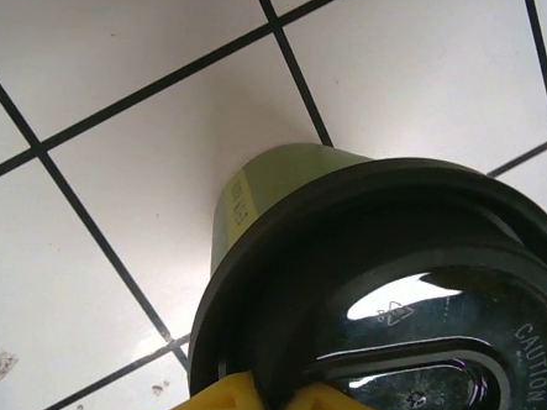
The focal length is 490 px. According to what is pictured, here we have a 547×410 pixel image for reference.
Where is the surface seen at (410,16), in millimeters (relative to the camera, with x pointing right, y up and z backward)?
(54, 74, -194)

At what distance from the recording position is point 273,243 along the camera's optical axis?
0.088m

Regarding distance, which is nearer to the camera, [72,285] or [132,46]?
[132,46]

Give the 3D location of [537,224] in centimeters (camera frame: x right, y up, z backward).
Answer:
(5.3, -0.4, -9.9)

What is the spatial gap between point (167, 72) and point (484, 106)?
13.4 centimetres

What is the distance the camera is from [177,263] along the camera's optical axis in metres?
0.205

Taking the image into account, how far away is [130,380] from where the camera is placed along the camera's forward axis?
21.7 cm

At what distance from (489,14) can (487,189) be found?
0.453ft

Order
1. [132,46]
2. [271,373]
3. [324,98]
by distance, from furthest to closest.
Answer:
1. [324,98]
2. [132,46]
3. [271,373]

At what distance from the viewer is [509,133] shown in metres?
0.219

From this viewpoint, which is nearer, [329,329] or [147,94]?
[329,329]

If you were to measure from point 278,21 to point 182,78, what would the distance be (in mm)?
42

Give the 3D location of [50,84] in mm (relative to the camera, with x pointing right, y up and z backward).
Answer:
(-80, 43, -175)

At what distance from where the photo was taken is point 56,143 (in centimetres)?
18.1

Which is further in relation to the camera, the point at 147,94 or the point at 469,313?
the point at 147,94

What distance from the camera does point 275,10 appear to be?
0.184 meters

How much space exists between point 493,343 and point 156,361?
0.161 meters

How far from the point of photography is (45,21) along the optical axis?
0.169 metres

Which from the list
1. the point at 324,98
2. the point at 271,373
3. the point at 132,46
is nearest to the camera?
the point at 271,373

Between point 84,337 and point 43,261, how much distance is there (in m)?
0.039

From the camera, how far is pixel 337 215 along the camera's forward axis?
0.293 ft

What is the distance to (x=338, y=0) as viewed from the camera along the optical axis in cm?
18.7

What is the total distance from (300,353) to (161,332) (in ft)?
0.482
